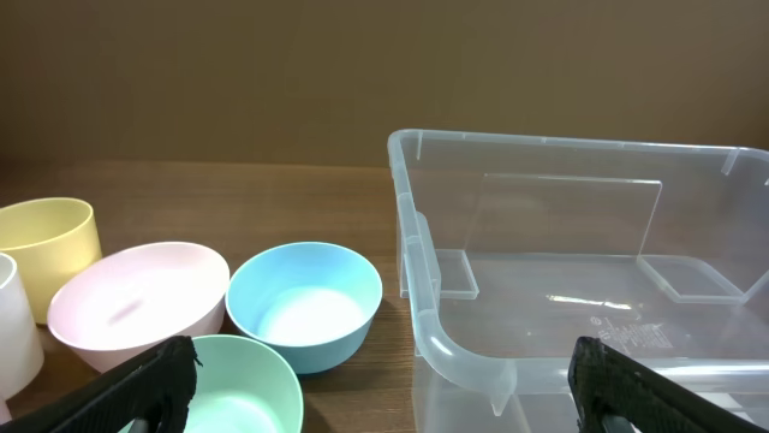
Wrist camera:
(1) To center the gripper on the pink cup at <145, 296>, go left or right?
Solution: It's left for the pink cup at <145, 296>.
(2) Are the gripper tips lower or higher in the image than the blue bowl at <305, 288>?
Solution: The gripper tips are lower in the image.
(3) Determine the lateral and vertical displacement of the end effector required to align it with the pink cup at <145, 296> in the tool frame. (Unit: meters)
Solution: Move the gripper 0.207 meters left and 0.136 meters down.
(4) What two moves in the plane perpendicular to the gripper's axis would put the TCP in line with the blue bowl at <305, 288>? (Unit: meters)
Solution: Shift 0.073 meters left and 0.145 meters down.
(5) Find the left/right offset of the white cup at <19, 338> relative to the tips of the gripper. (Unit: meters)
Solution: About 0.238 meters left, I think.
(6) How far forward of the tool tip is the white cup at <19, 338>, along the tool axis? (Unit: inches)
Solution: 4.7 inches along the approach axis.
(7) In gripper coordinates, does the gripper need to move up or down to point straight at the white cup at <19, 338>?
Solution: It's down.
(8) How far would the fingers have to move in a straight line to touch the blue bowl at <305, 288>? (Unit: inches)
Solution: The gap is 10.9 inches.
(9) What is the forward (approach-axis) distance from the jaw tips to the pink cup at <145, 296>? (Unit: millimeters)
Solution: 199 millimeters.
